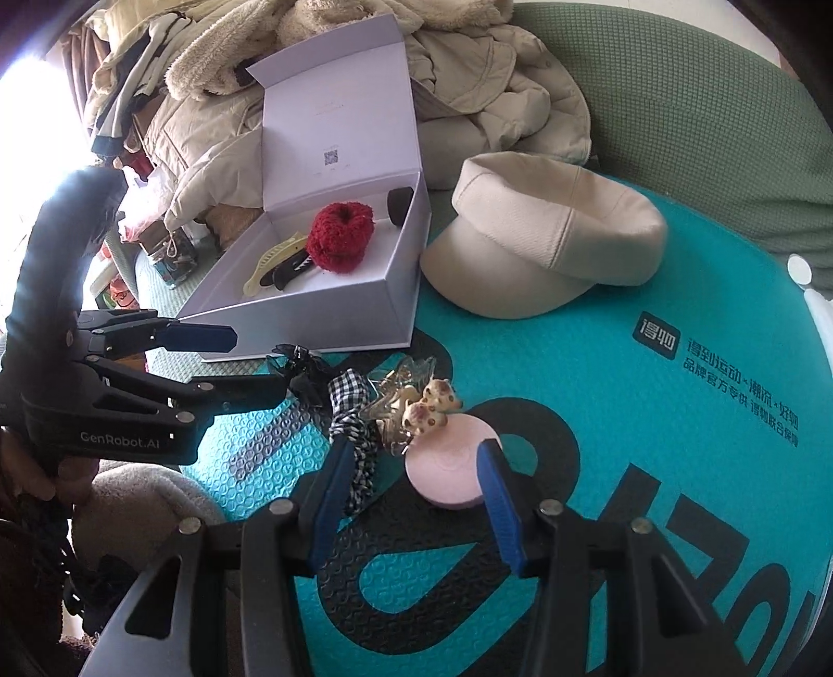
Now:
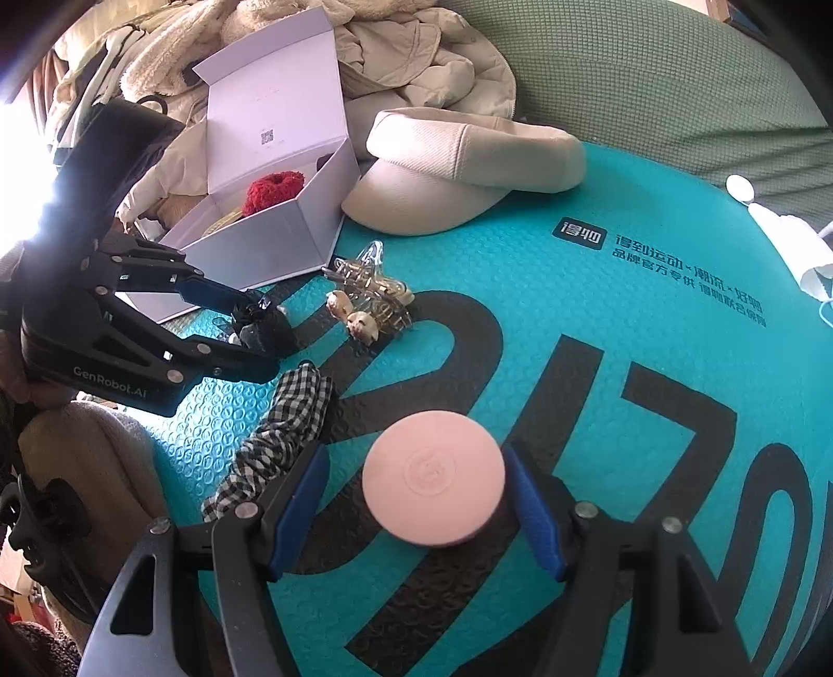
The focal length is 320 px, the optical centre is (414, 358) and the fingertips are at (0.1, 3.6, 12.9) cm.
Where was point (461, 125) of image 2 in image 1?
[565, 211]
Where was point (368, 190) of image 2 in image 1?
[453, 259]
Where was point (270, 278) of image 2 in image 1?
[344, 346]
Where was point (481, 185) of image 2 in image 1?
[574, 277]
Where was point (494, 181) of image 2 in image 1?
[588, 275]
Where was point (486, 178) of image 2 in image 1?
[581, 272]
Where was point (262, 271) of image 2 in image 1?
[336, 338]
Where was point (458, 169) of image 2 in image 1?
[556, 260]
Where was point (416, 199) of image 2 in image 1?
[503, 280]
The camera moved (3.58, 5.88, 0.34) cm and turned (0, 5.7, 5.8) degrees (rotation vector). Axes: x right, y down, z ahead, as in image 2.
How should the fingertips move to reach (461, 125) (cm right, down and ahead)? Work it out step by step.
Match in image 1: (565, 211)
Lens distortion: too large to triangulate
Depth by eye ~ 17.6 cm
Right of the camera ~ 3.2 cm
Down from the camera ~ -16.1 cm
From the fingertips = (right, down, depth) - fingertips = (3.2, -16.1, 17.6) - (0.1, 3.6, 12.9) = (3.1, -19.7, 4.7) cm
Would the fingertips close on that exact spot? no
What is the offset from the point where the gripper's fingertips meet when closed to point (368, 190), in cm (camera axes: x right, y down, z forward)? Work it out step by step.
Match in image 1: (453, 259)
Lens distortion: too large to triangulate
Depth by eye ~ 24.0 cm
Right of the camera ~ -3.9 cm
Down from the camera ~ -14.2 cm
From the fingertips = (right, down, depth) - fingertips = (-3.9, -14.2, 24.0) - (0.1, 3.6, 12.9) = (-4.0, -17.8, 11.1) cm
Would the fingertips close on that exact spot? no
